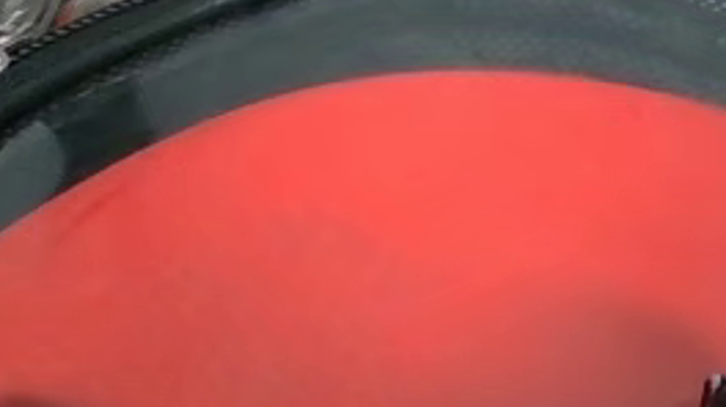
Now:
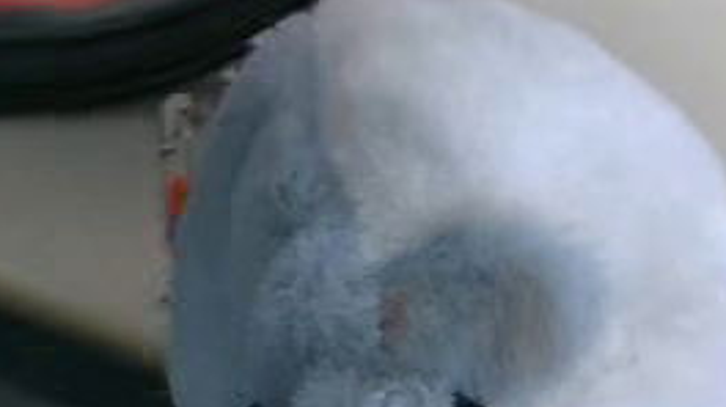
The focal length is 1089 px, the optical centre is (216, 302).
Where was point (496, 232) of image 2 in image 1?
moved
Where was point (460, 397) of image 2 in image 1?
moved
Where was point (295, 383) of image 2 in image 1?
moved
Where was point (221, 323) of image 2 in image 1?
moved
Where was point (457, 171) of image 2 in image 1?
out of view
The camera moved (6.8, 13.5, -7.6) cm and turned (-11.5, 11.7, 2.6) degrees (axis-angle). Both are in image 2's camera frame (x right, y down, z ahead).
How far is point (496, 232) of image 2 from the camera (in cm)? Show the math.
Match in image 1: it moved, so can't triangulate
Depth by eye ≈ 8.8 cm
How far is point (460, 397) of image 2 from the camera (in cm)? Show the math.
Match in image 1: it moved, so can't triangulate
Depth by eye ≈ 8.6 cm
